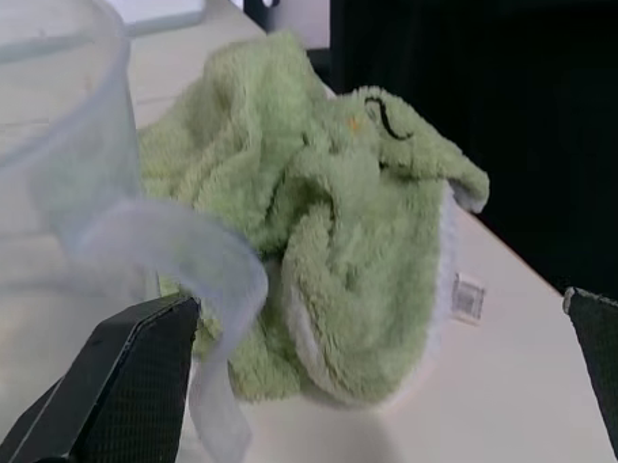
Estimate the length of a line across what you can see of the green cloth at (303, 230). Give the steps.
True span ~ 12.7 cm
Opposite edges: (170, 108), (426, 344)
Span in pixels = sqrt((426 - 170)**2 + (344 - 108)**2) = 348 px
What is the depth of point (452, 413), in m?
0.169
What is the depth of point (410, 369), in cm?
16.9
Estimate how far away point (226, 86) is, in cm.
16.8
